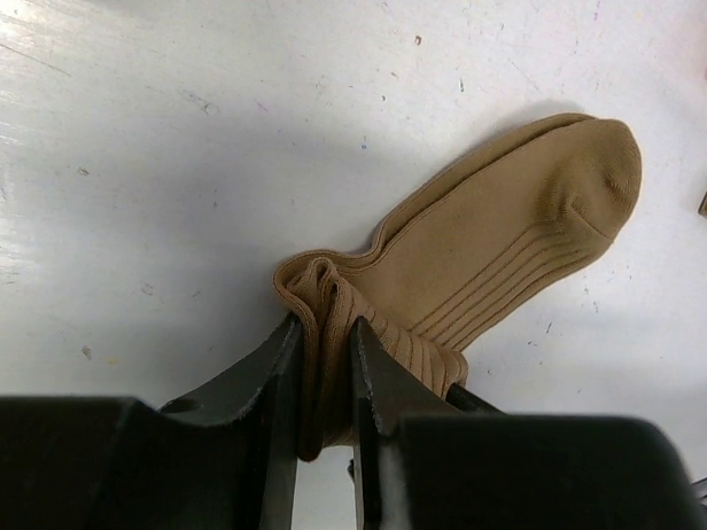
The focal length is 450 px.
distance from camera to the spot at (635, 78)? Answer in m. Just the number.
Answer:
0.222
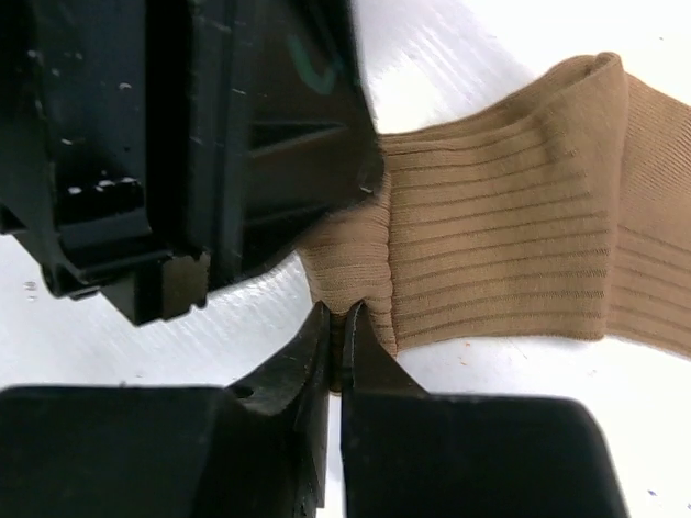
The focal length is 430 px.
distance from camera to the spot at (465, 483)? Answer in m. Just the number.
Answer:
0.029
